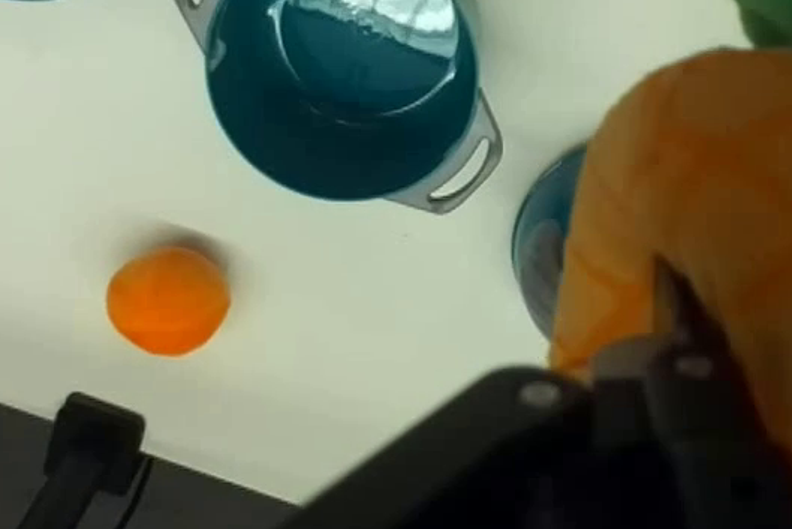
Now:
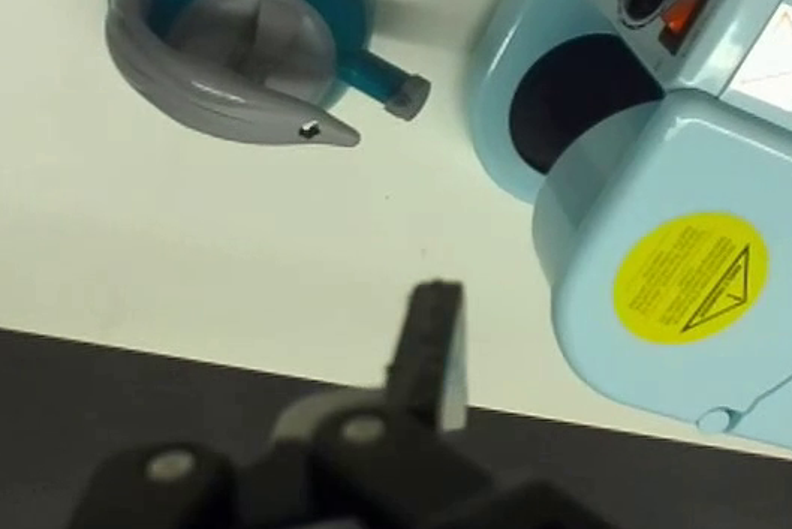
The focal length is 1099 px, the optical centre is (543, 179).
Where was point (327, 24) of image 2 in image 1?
hidden
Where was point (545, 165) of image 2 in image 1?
out of view
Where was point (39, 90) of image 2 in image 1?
[438, 313]
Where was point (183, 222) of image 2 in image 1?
hidden
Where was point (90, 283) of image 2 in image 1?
hidden
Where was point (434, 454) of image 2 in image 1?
on the gripper
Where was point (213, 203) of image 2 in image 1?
hidden
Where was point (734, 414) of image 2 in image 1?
out of view
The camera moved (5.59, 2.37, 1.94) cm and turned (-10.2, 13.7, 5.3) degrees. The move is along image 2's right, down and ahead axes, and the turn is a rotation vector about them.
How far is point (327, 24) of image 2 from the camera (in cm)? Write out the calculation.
Match in image 1: hidden, so can't triangulate
Depth by eye: about 48.6 cm
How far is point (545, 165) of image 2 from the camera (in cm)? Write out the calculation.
Match in image 1: out of view, so can't triangulate
Depth by eye: about 57.6 cm
